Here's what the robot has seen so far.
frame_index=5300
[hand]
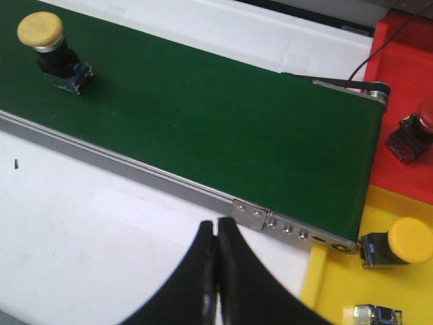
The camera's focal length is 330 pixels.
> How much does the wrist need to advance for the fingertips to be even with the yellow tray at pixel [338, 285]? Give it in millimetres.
162
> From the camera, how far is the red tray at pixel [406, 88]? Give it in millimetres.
426
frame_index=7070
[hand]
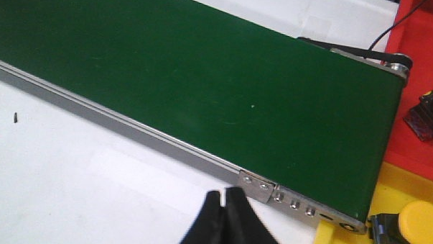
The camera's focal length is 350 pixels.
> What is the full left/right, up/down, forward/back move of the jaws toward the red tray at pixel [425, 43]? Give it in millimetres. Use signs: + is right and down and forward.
(252, -7, 345)
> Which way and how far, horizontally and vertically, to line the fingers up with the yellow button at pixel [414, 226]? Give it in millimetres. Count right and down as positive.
(148, 103)
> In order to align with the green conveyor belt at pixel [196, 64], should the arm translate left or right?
left
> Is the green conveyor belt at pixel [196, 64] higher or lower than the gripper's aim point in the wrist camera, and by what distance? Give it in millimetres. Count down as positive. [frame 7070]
-2
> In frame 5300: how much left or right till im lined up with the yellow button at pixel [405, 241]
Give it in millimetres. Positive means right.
152
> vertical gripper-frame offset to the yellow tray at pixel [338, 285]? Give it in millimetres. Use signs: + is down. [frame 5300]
164
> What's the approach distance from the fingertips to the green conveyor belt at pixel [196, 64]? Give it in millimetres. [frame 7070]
245
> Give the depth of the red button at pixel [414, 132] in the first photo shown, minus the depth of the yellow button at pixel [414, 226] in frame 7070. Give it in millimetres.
71
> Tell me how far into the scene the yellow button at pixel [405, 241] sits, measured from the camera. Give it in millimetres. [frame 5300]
271
